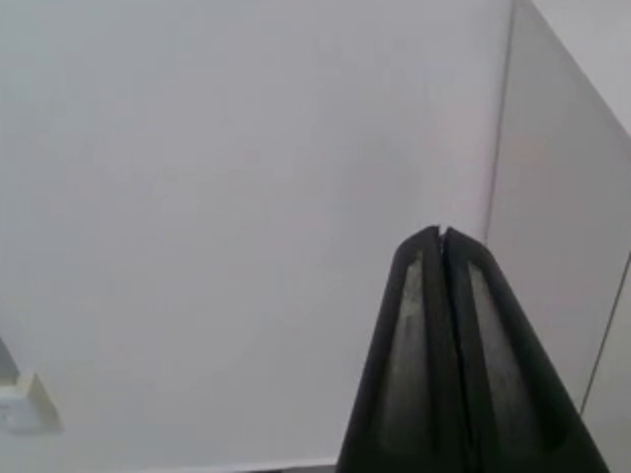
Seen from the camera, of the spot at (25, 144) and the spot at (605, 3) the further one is the spot at (25, 144).
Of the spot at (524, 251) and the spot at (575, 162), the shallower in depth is the spot at (575, 162).
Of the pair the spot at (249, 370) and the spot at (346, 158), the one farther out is the spot at (249, 370).
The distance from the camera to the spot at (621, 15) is 39 centimeters.
